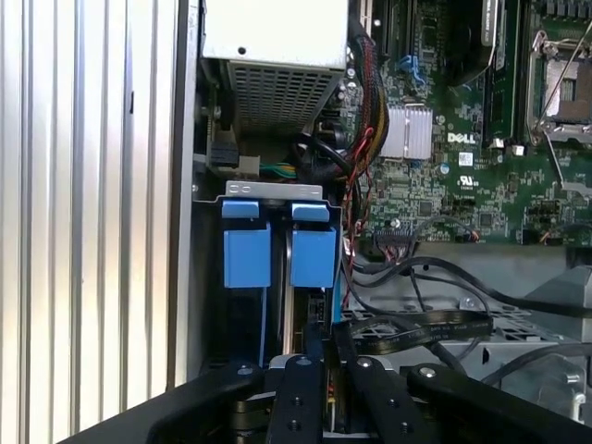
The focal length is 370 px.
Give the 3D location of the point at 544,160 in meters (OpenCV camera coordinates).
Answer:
(0.227, -0.061, 0.330)

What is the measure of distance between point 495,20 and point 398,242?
0.568 ft

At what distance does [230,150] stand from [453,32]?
0.22 m

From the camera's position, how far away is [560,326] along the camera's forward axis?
0.864ft

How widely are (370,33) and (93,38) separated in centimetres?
22.6

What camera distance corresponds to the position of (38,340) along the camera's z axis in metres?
0.29

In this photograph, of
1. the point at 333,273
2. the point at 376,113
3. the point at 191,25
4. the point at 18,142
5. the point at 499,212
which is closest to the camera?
the point at 191,25

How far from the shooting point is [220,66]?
0.521 feet

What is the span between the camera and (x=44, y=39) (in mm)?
290

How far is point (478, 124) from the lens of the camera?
317 millimetres

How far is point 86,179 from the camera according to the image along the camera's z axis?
0.30 metres

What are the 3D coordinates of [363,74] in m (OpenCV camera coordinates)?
(0.044, -0.098, 0.235)

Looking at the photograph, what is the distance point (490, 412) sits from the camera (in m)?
0.08

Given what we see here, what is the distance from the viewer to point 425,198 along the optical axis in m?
0.32

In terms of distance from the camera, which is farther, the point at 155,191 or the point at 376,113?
the point at 155,191

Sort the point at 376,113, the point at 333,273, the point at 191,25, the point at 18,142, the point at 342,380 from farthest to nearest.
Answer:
the point at 18,142 > the point at 376,113 > the point at 333,273 > the point at 191,25 > the point at 342,380

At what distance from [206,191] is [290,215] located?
41mm

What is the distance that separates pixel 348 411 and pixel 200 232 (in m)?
0.10

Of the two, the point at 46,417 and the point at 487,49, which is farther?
the point at 46,417

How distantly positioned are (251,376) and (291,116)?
17.4 cm

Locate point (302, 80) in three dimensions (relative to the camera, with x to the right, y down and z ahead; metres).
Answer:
(0.004, -0.069, 0.172)

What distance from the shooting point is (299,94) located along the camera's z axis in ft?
0.63

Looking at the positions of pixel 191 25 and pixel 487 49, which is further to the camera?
pixel 487 49
